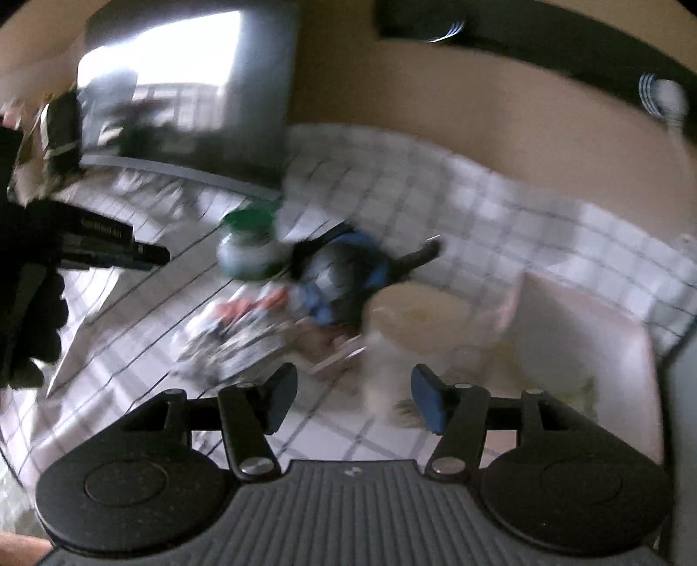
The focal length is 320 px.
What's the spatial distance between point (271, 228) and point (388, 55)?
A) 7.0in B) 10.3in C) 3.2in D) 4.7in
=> B)
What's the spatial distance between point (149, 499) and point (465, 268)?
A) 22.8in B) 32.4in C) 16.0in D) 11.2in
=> C)
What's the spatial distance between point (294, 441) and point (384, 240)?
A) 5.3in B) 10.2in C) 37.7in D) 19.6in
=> B)
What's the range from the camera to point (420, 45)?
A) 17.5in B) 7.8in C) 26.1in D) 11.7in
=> D)
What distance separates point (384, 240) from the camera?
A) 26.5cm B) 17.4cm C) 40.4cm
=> C)
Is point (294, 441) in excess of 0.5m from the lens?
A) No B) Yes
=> A)
